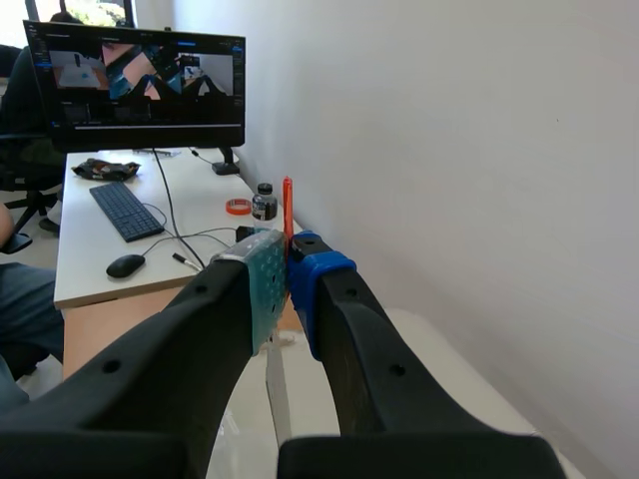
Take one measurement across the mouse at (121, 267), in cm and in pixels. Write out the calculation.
True size: about 9.6 cm
Edge pixels: (108, 274), (143, 257)
Apparent size = sqrt((143 - 108)^2 + (274 - 257)^2) = 39 px
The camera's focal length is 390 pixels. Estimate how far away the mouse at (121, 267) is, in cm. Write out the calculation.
Distance = focal length * true size / apparent size = 390 * 9.6 / 39 = 96.0 cm
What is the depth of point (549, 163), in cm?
58.3
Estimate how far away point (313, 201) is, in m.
1.258
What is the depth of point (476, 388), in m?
0.557
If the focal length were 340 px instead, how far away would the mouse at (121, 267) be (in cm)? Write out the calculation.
Distance = focal length * true size / apparent size = 340 * 9.6 / 39 = 83.7 cm
